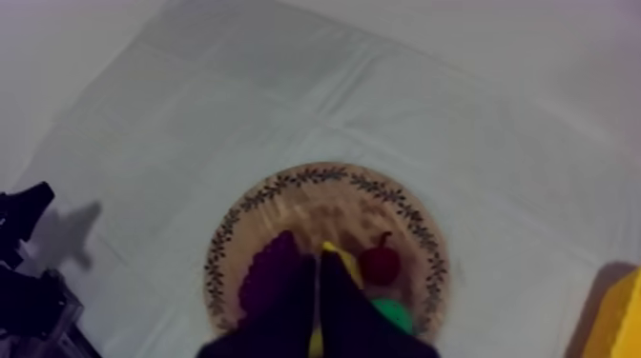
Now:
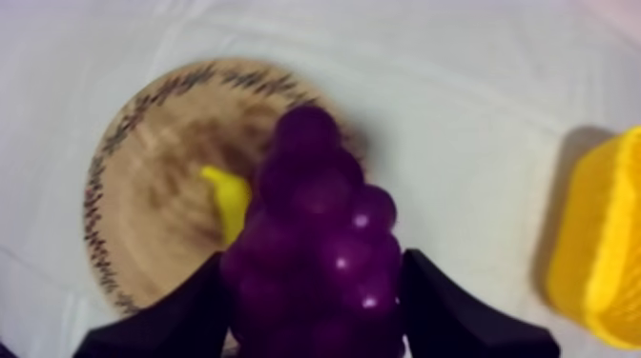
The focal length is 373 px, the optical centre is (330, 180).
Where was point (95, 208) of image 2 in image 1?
[222, 247]
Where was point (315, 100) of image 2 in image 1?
[416, 212]
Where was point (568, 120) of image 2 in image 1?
[604, 254]
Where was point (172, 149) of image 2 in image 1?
[300, 222]
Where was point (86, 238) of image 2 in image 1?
[206, 268]
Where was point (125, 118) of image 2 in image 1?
[265, 187]
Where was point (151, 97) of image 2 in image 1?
[290, 178]
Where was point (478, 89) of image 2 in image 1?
[536, 223]
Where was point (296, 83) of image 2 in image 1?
[405, 196]
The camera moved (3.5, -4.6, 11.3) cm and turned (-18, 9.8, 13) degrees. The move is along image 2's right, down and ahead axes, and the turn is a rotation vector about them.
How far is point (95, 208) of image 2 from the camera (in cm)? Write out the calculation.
Match in image 1: (222, 247)
Lens distortion: too large to triangulate
Estimated depth ≈ 33.6 cm
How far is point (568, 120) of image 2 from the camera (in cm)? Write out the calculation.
Match in image 1: (604, 254)
Lens distortion: too large to triangulate
Estimated depth ≈ 35.7 cm
